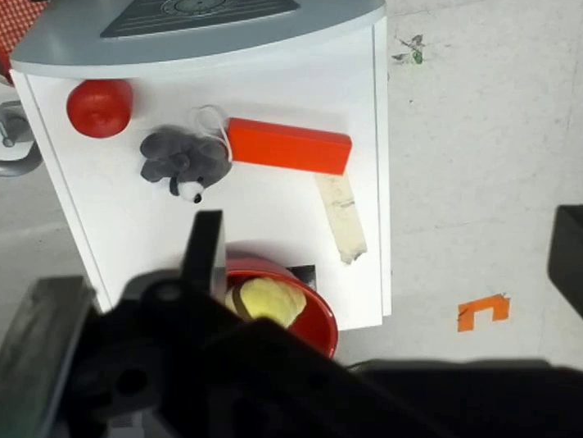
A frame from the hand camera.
The span of the orange-red block at pixel (290, 147) from edge to edge is 3 cm.
The span of the red pepper-like toy at pixel (99, 109) from edge to edge is 4 cm.
The estimate for the length of the orange-red block at pixel (290, 147) is 9 cm.
The Euclidean distance from the red pepper-like toy at pixel (99, 109) to the rounded grey panel at pixel (218, 28) measures 9 cm.
The bowl at pixel (319, 329) lies at a distance from the orange-red block at pixel (290, 147) of about 16 cm.
